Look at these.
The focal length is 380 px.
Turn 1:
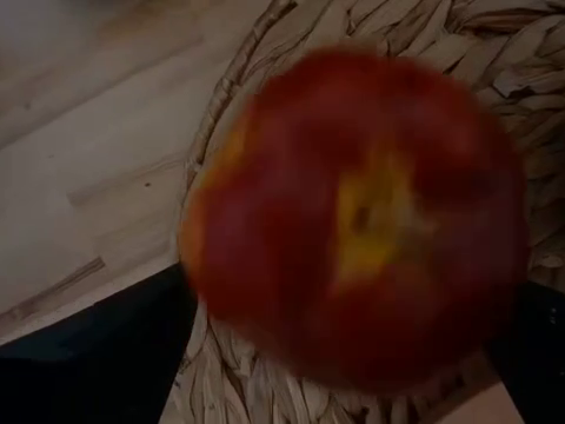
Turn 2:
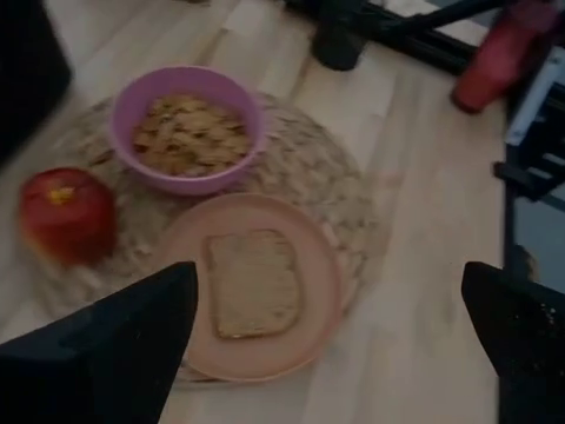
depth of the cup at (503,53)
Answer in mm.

Looks like 532 millimeters.

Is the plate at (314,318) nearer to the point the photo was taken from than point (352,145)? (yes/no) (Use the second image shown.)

yes

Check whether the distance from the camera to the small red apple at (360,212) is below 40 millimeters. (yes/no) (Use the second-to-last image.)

no

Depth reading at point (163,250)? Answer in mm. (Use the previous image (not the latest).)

It's roughly 156 millimeters from the lens.

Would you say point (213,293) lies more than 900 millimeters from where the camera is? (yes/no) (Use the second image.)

no

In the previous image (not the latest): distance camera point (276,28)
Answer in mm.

149 millimeters.

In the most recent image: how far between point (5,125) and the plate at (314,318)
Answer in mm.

About 359 millimeters.

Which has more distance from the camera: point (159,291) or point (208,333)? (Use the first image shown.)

Point (208,333) is more distant.

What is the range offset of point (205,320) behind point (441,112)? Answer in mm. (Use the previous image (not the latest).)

80 millimeters, approximately.

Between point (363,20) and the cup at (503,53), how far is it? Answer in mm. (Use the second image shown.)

I'd say 213 millimeters.

